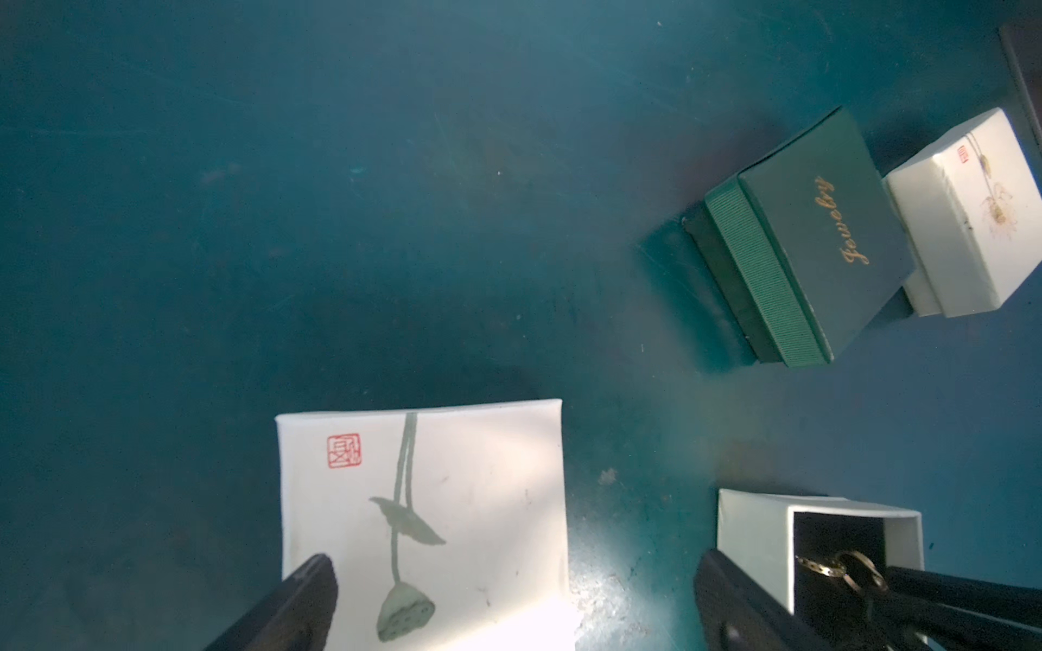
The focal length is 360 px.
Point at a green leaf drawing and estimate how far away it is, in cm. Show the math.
Position in the image: (403, 518)
Edge pixels: (380, 509), (444, 540)
Apparent size = √((444 - 380)² + (540 - 509)²) = 71 px
True size ≈ 2.1 cm
Distance from the camera = focal length × true size / apparent size = 360 × 2.1 / 71 = 10.6 cm
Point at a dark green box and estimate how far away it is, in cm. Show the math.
Position in the image: (798, 234)
Edge pixels: (761, 159), (858, 332)
Apparent size = √((858 - 761)² + (332 - 159)²) = 198 px
True size ≈ 8.1 cm
Distance from the camera = focal length × true size / apparent size = 360 × 8.1 / 198 = 14.7 cm
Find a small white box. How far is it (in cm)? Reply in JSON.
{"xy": [754, 516], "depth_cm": 15.5}
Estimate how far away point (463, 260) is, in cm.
14.2
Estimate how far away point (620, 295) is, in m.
0.163
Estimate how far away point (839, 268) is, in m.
0.157
